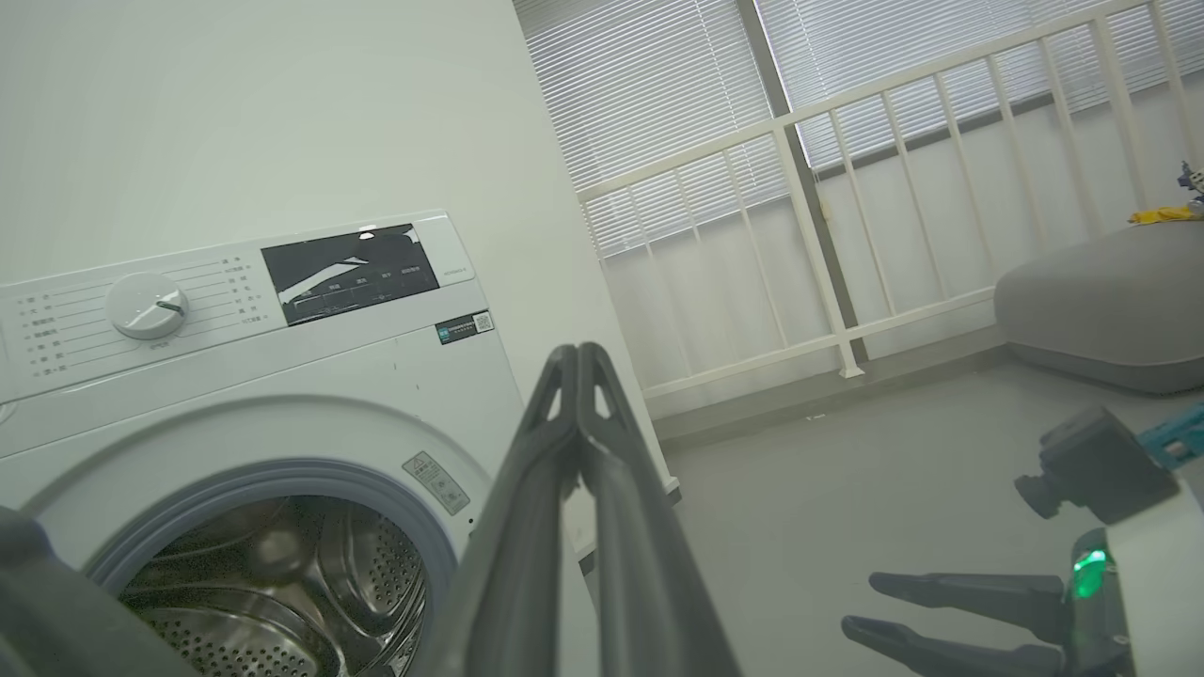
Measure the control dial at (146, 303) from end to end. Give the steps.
True size ≈ 5.9 cm
Opposite edges: (146, 272), (146, 340)
Apparent size = 340 - 272 = 68 px
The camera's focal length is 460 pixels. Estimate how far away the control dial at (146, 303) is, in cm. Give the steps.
Distance from the camera = focal length × true size / apparent size = 460 × 5.9 / 68 = 39.9 cm
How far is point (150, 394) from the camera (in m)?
0.376
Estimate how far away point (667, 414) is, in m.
2.069
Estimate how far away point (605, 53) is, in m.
1.919
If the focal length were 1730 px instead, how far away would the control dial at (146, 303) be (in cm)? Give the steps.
Distance from the camera = focal length × true size / apparent size = 1730 × 5.9 / 68 = 150.1 cm
